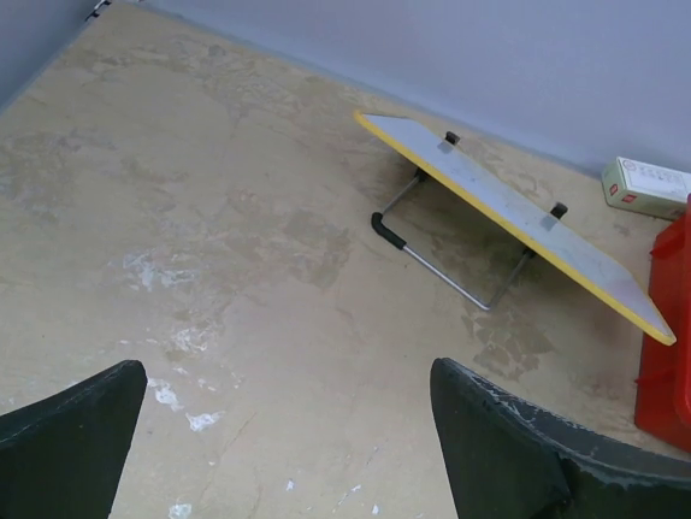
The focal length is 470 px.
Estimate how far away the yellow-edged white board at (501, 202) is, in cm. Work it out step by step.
True span ≈ 29.1 cm
Edges: (382, 116), (663, 320)
Span in the image = √((663 - 382)² + (320 - 116)²) = 347 px
Depth = focal length × true span / span in the image = 470 × 29.1 / 347 = 39.4 cm
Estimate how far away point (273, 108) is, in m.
0.559
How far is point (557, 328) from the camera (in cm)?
48.4
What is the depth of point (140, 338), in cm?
40.3
